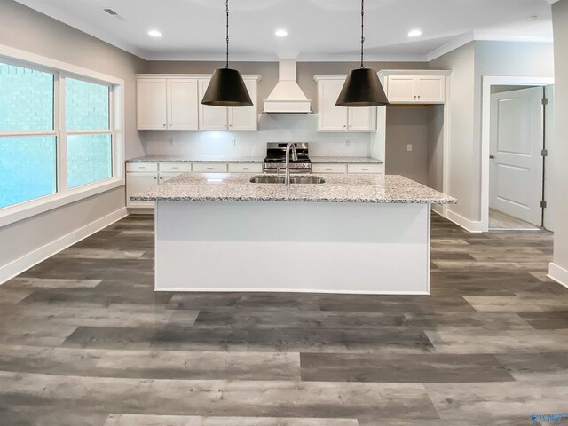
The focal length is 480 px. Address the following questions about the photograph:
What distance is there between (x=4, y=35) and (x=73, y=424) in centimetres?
339

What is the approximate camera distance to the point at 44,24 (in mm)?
4625

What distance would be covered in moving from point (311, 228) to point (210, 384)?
1.57 metres

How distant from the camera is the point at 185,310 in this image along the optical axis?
132 inches

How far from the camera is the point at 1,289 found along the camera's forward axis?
3775 millimetres

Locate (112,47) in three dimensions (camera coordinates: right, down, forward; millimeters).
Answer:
(-2254, -2172, 6324)

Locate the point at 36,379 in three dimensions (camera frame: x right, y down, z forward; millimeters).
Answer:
(-1227, 826, 2393)

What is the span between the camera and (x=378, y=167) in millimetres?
7020

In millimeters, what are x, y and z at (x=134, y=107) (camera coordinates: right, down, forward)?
(-2264, -1592, 7297)

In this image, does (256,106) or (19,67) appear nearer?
(19,67)

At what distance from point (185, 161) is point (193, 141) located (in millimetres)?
834

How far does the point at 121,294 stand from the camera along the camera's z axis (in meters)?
3.70

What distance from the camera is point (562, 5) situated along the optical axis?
388cm

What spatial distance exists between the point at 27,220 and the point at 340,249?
288 centimetres

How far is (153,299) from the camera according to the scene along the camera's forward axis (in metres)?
3.57

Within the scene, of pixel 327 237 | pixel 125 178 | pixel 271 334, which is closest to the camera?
pixel 271 334

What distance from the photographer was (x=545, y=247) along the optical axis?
524 centimetres

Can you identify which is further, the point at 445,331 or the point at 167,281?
the point at 167,281

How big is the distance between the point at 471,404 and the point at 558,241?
2478 mm

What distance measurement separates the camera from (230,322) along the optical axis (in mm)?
3148

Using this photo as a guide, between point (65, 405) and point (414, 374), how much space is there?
5.50 feet

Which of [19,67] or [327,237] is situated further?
[19,67]

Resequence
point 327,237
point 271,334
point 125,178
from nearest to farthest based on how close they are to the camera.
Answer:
1. point 271,334
2. point 327,237
3. point 125,178
